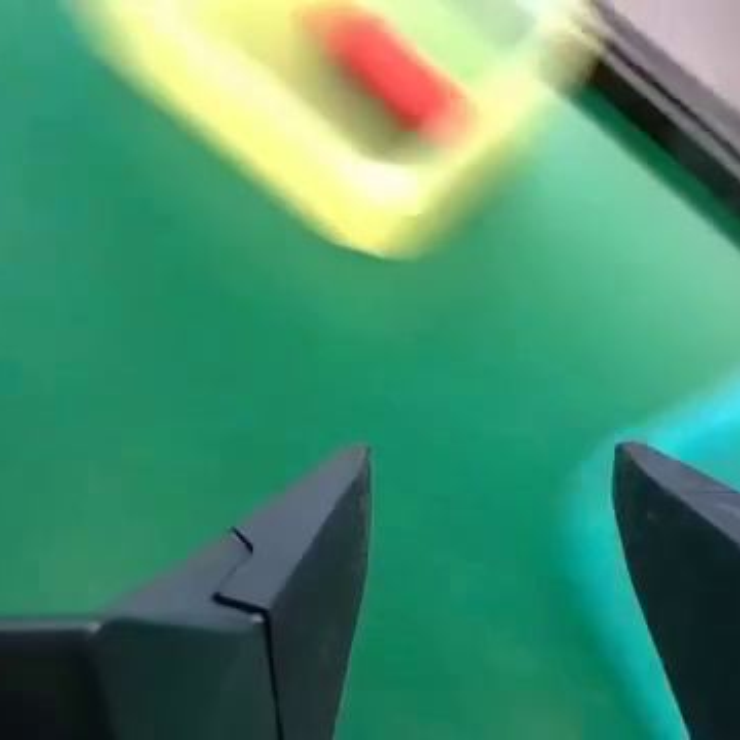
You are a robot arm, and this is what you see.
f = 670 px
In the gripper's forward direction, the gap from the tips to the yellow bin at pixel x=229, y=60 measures 16.4 centimetres.
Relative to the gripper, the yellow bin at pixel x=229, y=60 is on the left.
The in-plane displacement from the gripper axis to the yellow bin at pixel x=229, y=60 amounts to 8.9 centimetres left and 7.5 centimetres up.
